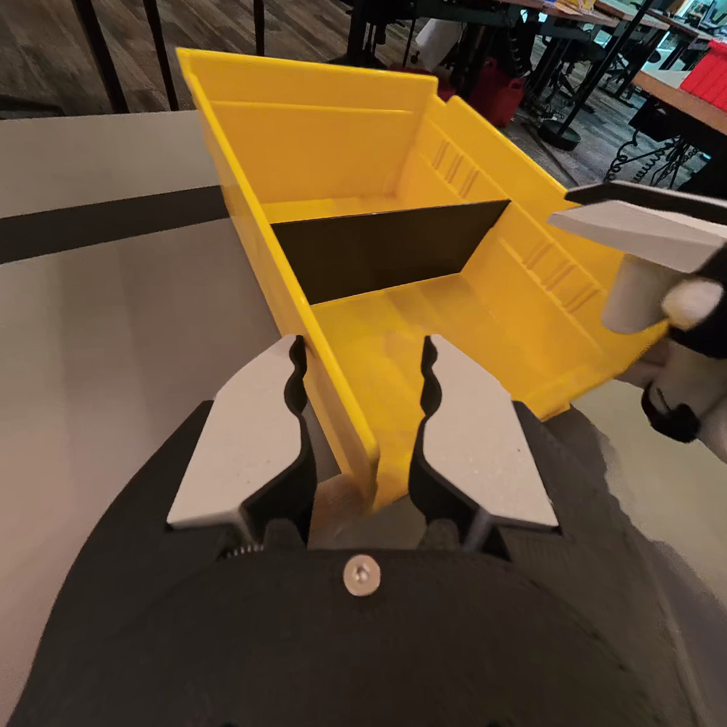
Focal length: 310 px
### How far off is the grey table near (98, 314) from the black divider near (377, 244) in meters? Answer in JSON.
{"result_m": 0.191}

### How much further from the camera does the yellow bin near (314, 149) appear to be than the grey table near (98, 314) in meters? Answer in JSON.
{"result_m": 0.066}

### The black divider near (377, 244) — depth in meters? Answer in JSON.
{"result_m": 0.211}

